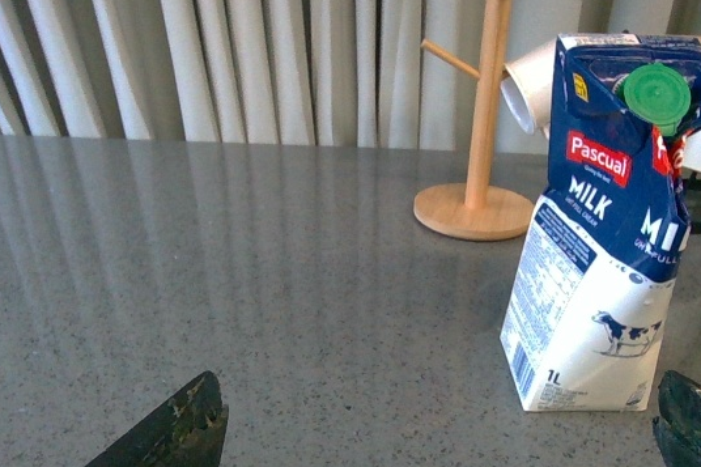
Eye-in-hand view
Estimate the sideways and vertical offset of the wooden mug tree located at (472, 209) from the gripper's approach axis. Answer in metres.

You'd move 0.082 m to the right and 0.145 m down.

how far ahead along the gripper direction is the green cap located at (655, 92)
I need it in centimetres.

15.3 cm.

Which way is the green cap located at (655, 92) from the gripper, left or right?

Hmm, right.

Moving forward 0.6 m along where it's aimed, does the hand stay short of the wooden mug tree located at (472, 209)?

No

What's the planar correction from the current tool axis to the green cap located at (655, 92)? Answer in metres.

The sideways and vertical offset from the gripper's axis to the green cap located at (655, 92) is 0.108 m to the right and 0.024 m up.

